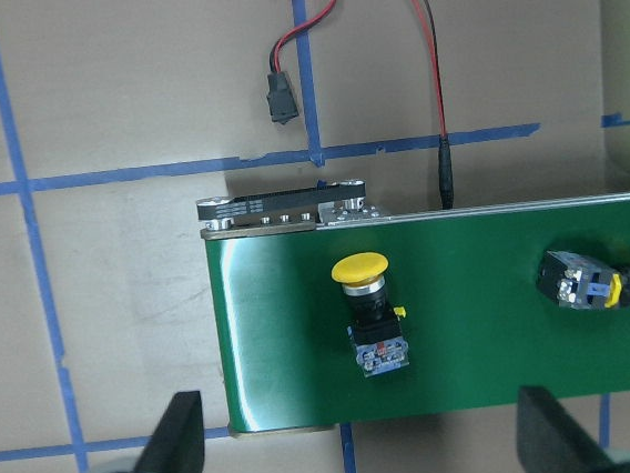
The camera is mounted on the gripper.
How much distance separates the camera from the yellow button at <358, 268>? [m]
Roughly 0.354 m.
